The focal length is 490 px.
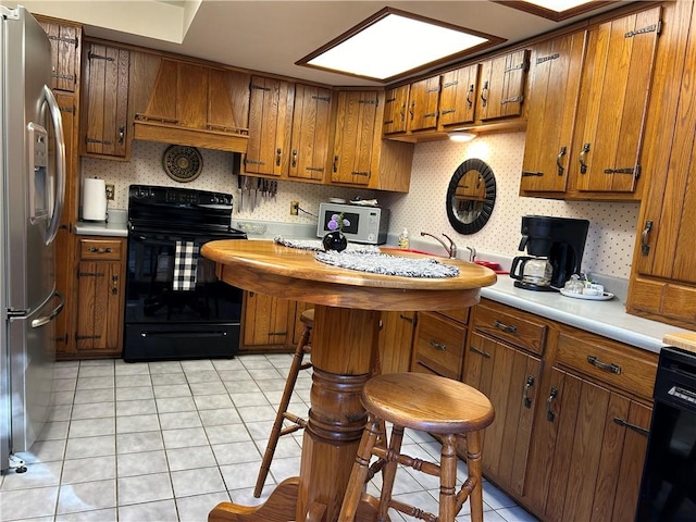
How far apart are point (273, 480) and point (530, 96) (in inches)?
91.0

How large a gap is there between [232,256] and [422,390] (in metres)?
0.68

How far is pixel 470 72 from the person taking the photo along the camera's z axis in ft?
9.89

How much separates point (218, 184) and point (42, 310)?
2.11 metres

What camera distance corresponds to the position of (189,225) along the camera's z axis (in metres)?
3.61

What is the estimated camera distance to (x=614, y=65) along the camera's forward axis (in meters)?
2.15

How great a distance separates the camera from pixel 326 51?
315 cm

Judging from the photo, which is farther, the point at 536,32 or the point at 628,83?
the point at 536,32

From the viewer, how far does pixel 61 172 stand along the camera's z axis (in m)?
2.29

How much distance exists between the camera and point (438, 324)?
107 inches

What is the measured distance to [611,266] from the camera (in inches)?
96.9

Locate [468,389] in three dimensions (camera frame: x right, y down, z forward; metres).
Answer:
(0.37, 0.40, 1.50)

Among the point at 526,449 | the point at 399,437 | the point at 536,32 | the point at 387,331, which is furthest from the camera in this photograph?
the point at 387,331

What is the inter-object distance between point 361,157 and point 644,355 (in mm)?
2821

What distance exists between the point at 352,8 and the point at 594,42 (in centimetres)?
116

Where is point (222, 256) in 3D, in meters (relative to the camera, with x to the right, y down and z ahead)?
(-0.35, -0.01, 1.35)

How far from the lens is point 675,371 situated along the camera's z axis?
4.67ft

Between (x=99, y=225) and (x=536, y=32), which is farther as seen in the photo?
(x=99, y=225)

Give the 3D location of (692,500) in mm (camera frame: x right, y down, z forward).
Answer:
(971, 677, 1378)

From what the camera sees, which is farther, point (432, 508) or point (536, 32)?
point (536, 32)

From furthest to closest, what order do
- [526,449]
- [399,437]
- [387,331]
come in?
[387,331] → [526,449] → [399,437]

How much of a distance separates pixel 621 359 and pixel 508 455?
2.43 feet

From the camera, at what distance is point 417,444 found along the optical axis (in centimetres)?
270
